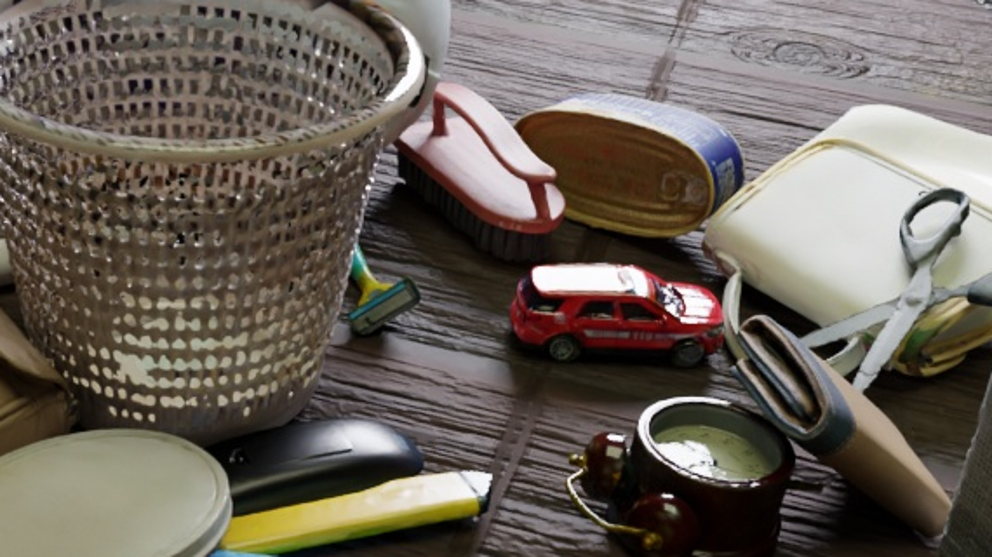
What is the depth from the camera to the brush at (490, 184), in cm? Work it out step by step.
Opposite edges: (403, 132), (548, 256)
Physical span parallel to the image plane ≈ 12.0 cm
Span in pixels = √((548 - 403)² + (256 - 132)²) = 191 px
Focal length ≈ 1600 px
Distance = focal length · physical span / span in pixels = 1600 · 12.0 / 191 = 100.5 cm
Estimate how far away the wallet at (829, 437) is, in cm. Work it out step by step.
Opposite edges: (730, 335), (948, 517)
Physical span parallel to the image plane ≈ 13.9 cm
Span in pixels = √((948 - 730)² + (517 - 335)²) = 284 px
Distance = focal length · physical span / span in pixels = 1600 · 13.9 / 284 = 78.3 cm
